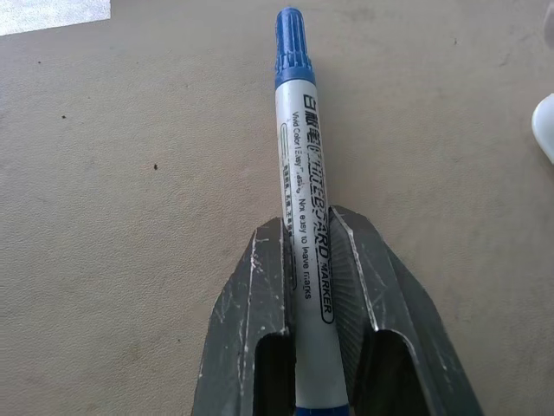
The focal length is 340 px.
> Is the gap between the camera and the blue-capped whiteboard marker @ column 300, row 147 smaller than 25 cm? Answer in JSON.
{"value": true}
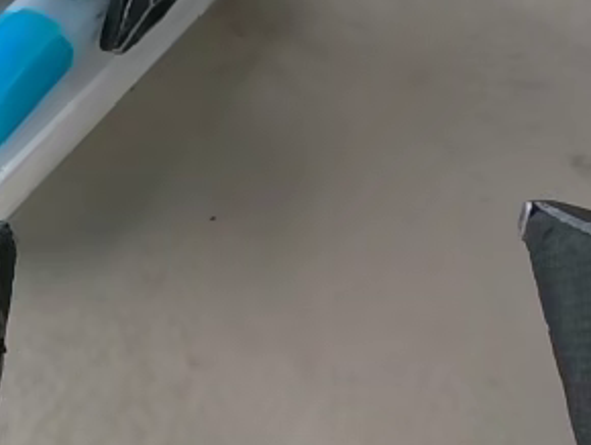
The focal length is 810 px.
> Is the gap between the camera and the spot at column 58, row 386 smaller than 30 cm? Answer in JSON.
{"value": true}
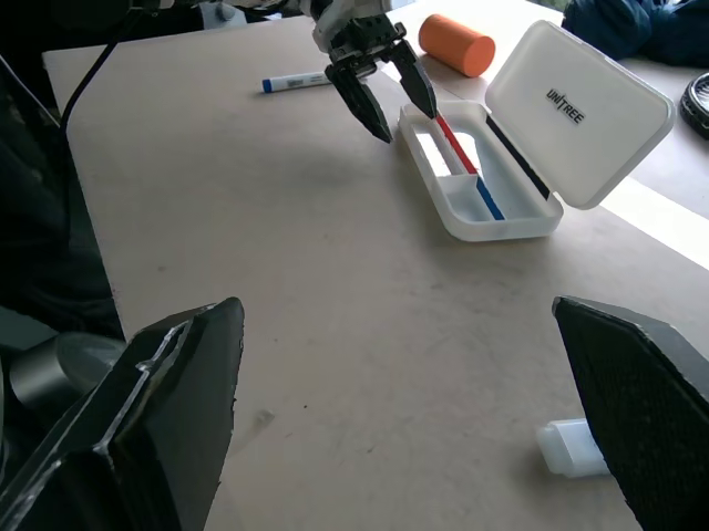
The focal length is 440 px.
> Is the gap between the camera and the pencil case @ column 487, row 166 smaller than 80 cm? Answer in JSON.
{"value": true}
